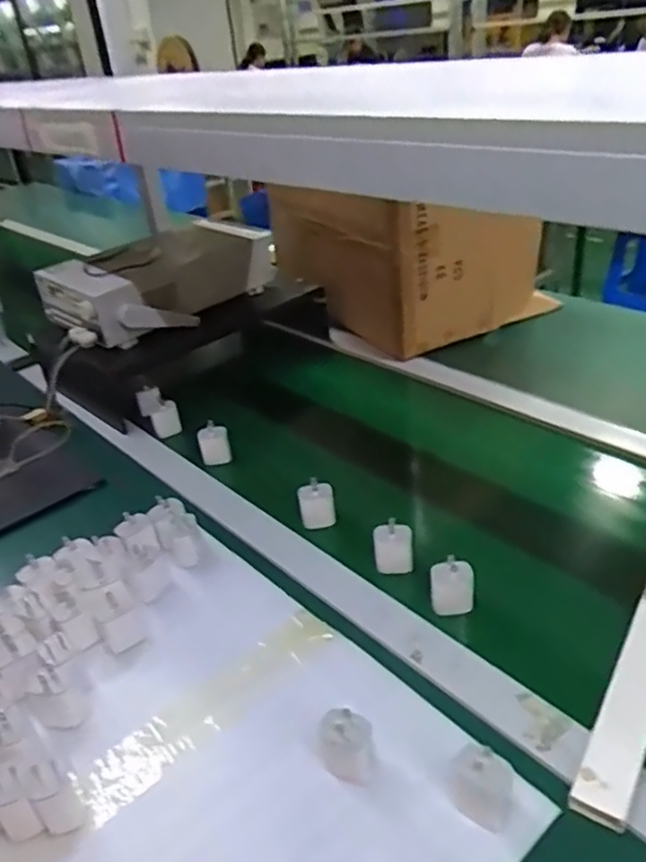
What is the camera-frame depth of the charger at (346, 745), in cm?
54.1
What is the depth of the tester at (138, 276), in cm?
114.6
